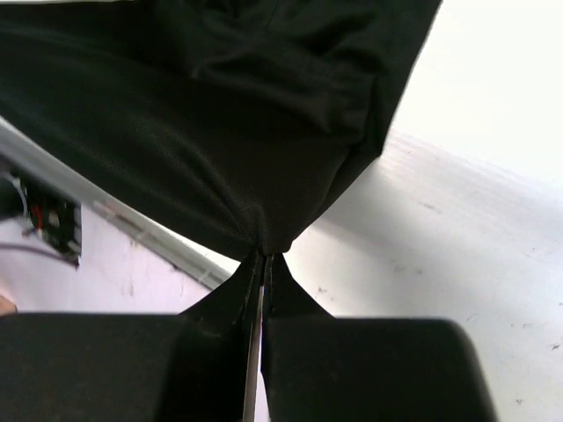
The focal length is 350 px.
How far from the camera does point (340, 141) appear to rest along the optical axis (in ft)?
0.790

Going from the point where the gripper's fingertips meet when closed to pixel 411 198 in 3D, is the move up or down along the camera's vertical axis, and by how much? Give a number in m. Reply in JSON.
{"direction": "up", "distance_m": 0.030}

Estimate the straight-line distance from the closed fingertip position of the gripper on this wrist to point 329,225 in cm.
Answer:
14.4

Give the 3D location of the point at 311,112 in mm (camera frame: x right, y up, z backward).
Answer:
(21, 74, -246)

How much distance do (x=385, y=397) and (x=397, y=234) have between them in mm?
245

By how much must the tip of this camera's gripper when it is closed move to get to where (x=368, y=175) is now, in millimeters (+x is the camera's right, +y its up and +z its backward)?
(71, 47, -108)

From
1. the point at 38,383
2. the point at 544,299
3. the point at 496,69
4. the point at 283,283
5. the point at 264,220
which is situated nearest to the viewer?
the point at 38,383

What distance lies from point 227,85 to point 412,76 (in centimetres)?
13.2

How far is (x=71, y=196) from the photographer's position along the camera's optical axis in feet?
1.446

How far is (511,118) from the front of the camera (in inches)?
8.08

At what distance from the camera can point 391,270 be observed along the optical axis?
0.273m

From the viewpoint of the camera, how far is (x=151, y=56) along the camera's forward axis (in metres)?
0.268

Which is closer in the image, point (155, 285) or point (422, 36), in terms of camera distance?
point (422, 36)

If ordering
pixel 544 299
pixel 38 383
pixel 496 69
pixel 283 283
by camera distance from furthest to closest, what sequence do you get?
1. pixel 544 299
2. pixel 496 69
3. pixel 283 283
4. pixel 38 383

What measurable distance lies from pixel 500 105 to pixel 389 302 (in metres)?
0.164

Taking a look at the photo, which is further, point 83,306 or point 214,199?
point 83,306

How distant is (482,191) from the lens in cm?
22.5

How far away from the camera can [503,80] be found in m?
0.201

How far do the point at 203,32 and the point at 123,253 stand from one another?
281 millimetres

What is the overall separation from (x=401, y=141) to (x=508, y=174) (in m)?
0.069

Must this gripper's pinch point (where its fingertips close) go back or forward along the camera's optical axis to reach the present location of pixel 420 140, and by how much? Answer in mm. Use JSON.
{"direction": "forward", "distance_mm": 83}

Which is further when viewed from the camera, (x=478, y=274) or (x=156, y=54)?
(x=156, y=54)

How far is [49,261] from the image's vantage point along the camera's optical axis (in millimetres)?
529

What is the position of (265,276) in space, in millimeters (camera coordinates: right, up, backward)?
(-5, -19, -106)

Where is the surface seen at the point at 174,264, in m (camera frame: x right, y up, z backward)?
(-0.120, -0.054, -0.386)

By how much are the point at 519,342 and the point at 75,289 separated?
22.00 inches

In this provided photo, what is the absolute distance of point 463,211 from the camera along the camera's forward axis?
0.769 ft
